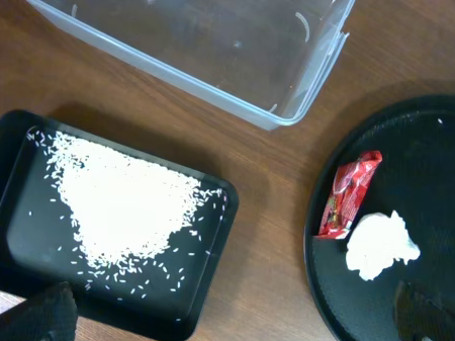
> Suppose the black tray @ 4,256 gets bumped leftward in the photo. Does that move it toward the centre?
No
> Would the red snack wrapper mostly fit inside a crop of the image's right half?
Yes
